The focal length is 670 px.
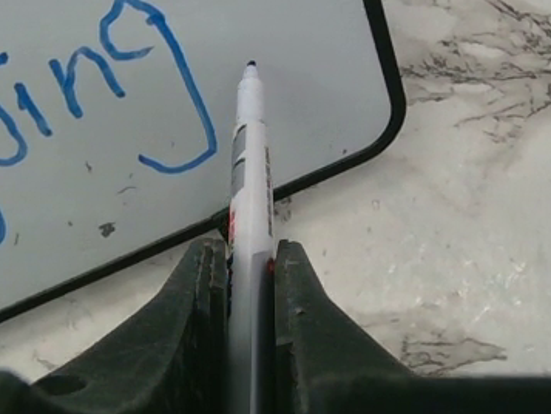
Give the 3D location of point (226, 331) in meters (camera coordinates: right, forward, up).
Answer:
(-0.009, 0.120, -0.022)

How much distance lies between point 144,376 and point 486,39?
0.253 meters

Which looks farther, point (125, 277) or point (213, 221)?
point (125, 277)

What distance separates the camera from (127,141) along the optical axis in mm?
220

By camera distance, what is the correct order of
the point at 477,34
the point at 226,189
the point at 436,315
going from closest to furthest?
the point at 226,189 → the point at 436,315 → the point at 477,34

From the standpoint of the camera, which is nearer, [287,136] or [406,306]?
[287,136]

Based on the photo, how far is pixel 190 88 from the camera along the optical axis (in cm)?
21.4

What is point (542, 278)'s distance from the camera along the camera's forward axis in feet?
0.862

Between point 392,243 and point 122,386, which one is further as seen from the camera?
point 392,243

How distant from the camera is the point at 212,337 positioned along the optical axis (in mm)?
104

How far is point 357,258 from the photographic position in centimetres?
27.1

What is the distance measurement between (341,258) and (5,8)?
0.505 feet

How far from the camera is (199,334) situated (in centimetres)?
9.7

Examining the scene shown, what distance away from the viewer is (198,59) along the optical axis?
0.208 meters

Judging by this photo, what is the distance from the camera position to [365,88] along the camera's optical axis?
22.8 centimetres

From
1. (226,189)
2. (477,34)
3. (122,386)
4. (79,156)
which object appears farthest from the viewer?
(477,34)

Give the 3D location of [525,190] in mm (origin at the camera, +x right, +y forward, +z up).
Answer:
(101, 271, 7)

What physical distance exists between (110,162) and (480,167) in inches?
5.84

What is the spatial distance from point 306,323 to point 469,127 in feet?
0.669

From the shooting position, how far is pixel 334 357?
0.276 feet

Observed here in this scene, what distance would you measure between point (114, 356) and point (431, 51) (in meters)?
0.238

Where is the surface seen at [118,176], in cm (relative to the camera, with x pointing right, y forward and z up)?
(-5.3, 22.8, 1.0)

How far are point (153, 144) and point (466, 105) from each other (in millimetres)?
136
